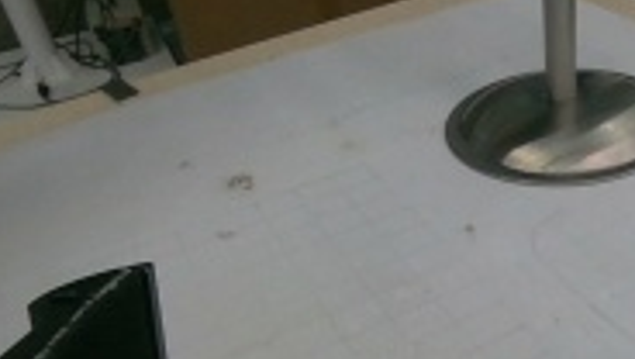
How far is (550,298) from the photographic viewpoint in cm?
32.8

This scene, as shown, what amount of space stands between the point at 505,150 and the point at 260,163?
0.16 m

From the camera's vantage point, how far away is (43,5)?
2846 mm

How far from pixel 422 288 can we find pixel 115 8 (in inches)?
100.73

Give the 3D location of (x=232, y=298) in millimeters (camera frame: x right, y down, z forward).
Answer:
(-41, 60, 379)

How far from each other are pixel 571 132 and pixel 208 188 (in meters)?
0.22

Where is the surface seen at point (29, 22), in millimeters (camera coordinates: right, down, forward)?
(-840, -457, 2454)

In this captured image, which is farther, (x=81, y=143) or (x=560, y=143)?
(x=81, y=143)

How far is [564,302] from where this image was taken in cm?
32.4

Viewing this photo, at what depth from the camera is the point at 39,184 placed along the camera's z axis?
0.53 m

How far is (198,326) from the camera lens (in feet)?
1.20

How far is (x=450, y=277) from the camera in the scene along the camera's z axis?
356 millimetres

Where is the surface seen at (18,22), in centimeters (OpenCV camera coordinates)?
(-86.4, -45.3, 244.0)

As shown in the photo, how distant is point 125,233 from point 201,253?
2.37 inches

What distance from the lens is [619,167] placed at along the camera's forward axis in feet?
1.32

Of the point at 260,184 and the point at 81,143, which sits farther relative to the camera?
the point at 81,143

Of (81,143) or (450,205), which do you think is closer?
(450,205)

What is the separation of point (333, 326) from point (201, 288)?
81mm

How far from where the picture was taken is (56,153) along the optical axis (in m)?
0.57

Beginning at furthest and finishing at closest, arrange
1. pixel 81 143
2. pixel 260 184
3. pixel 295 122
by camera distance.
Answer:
pixel 81 143
pixel 295 122
pixel 260 184

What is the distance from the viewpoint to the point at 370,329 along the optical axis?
336 millimetres

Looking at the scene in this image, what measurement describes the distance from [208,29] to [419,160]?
1740mm

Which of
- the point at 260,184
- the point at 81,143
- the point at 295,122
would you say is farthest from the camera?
the point at 81,143
